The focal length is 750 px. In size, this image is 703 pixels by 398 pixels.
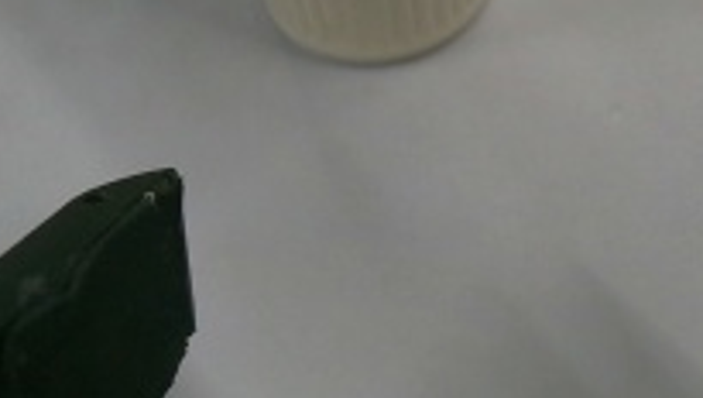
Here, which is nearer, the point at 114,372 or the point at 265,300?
the point at 114,372

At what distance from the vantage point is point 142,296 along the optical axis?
0.273ft

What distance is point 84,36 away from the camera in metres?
0.190

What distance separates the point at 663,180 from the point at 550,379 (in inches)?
1.88

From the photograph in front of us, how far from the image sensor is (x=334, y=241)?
15.2cm

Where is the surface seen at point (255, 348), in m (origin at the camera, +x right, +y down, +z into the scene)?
(-0.017, 0.028, 0.145)

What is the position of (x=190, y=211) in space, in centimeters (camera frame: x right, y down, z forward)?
(-3.3, 0.2, 16.2)

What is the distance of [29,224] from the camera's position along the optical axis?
0.166 meters

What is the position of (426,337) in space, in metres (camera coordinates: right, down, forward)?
(0.014, 0.026, 0.140)

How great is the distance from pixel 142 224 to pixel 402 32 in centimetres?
9.6

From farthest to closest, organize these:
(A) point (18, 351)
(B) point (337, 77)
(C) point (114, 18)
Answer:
(C) point (114, 18), (B) point (337, 77), (A) point (18, 351)

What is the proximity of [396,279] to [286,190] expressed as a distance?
1.24 inches

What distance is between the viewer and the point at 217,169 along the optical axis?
16.5cm

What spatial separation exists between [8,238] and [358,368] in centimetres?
8.0

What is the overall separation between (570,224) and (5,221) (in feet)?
0.388

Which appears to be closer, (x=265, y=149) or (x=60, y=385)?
(x=60, y=385)

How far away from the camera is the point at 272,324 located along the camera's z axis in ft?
0.481

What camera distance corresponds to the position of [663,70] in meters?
0.158

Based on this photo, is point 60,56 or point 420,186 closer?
point 420,186

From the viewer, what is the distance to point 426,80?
167 millimetres

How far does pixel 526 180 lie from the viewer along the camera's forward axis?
152 millimetres

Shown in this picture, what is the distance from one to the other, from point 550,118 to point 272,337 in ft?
0.239

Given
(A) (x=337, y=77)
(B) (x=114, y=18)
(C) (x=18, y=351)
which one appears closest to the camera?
(C) (x=18, y=351)
